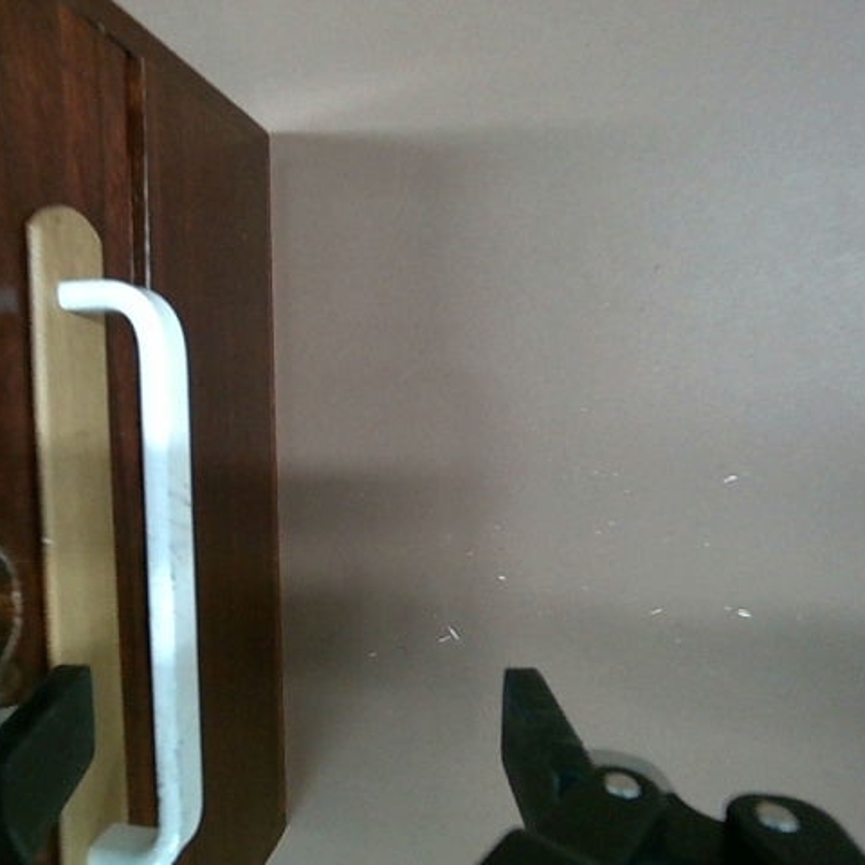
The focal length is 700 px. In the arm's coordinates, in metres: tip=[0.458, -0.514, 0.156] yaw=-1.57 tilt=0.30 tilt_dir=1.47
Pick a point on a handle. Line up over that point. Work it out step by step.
Handle: at (177, 783)
Spot straight below the gripper: (426, 553)
Error right in the picture ≈ -0.038 m
Error up in the picture ≈ -0.029 m
Picture right, in the arm's axes = (cos(yaw), sin(yaw)) = (cos(-1.57), sin(-1.57)) = (0.001, -1.000)
Picture up, in the arm's axes = (-sin(yaw), cos(yaw)) = (1.000, 0.001)
Move = error right × picture right + error up × picture up = -0.038 × (0.001, -1.000) + (-0.029) × (1.000, 0.001) = (-0.029, 0.038) m
Goal = tip + move = (0.458, -0.514) + (-0.029, 0.038) = (0.429, -0.476) m
Length of the move = √((-0.029)² + 0.038²) = 0.048 m
Lined up before the move (within 0.02 m)? 0.048 ≥ 0.02, so no
